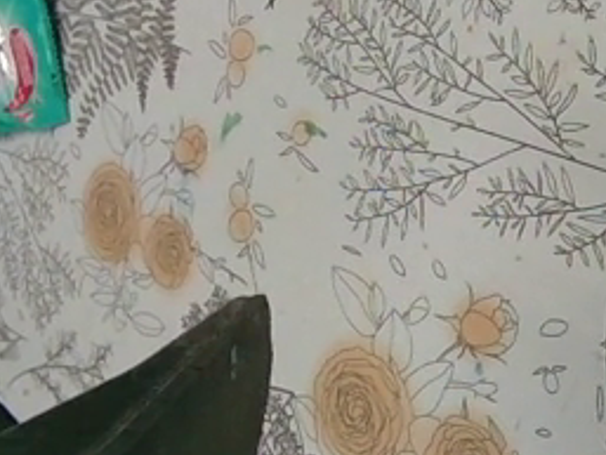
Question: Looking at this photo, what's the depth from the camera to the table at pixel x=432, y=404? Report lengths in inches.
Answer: approximately 10.3 in

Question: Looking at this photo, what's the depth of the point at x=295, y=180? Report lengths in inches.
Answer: approximately 11.8 in

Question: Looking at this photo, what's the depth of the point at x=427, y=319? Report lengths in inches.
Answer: approximately 10.3 in

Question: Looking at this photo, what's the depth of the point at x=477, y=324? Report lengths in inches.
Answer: approximately 9.8 in

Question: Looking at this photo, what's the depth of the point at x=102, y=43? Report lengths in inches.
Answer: approximately 15.0 in

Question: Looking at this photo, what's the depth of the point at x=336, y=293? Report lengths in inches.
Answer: approximately 11.3 in

